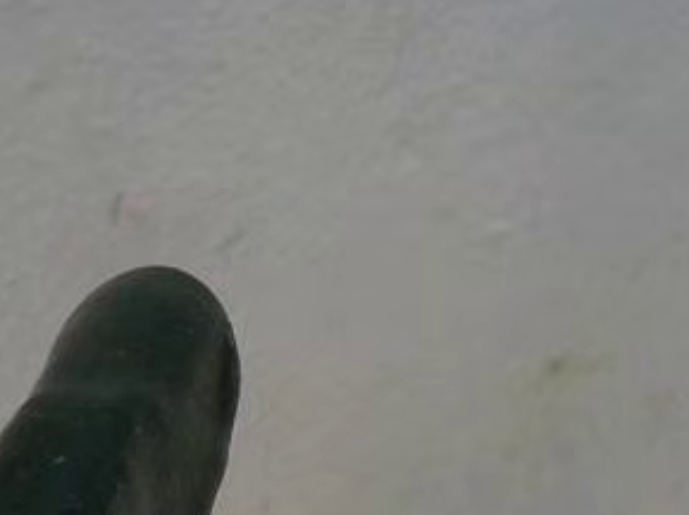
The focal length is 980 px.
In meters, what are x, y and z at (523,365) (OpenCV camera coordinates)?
(0.058, 0.035, 0.309)

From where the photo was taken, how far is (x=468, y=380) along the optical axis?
30.9 centimetres

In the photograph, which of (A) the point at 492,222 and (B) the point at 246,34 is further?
(A) the point at 492,222

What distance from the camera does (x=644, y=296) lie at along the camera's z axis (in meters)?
0.299

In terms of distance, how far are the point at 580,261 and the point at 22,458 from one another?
0.780ft

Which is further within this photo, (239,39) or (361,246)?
(361,246)

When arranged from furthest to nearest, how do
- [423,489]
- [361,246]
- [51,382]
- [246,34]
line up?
[423,489]
[361,246]
[246,34]
[51,382]

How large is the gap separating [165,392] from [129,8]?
0.166 m

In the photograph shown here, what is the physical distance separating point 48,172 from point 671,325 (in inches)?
7.57

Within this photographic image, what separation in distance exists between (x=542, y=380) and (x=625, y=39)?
0.116 m

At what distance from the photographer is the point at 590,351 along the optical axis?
309 millimetres

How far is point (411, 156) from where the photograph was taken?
26.1 centimetres

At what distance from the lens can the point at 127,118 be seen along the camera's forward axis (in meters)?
0.245

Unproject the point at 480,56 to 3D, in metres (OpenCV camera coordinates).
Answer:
(0.035, -0.051, 0.247)

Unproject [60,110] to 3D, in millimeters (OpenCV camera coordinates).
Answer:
(-67, -35, 242)

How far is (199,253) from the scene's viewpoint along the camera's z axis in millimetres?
269

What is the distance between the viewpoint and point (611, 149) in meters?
0.267

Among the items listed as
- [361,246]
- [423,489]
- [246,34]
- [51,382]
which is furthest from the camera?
[423,489]

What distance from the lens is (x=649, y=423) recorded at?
331mm

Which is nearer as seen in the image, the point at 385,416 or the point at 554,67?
the point at 554,67

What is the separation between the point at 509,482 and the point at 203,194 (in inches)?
6.15

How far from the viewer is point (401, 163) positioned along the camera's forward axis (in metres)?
0.262
